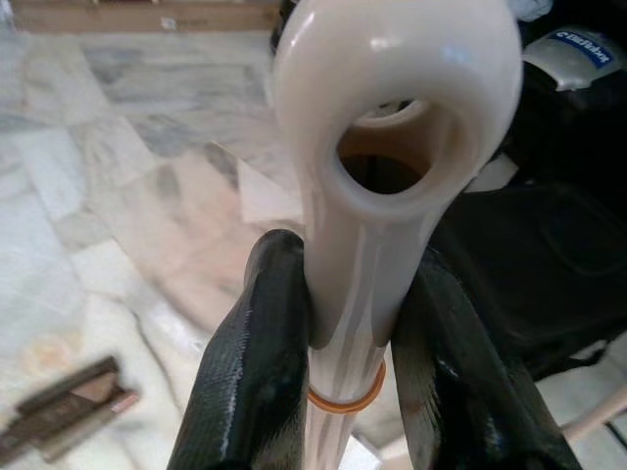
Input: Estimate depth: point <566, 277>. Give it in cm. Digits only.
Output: 84.6
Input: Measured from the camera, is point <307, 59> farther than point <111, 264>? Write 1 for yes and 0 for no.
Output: 0
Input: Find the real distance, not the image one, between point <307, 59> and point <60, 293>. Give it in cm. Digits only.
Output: 97.6
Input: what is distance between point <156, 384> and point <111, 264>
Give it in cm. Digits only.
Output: 30.1
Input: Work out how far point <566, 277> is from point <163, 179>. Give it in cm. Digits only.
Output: 100.7
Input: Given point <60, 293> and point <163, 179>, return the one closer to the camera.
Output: point <60, 293>
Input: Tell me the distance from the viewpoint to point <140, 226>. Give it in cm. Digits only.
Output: 97.9
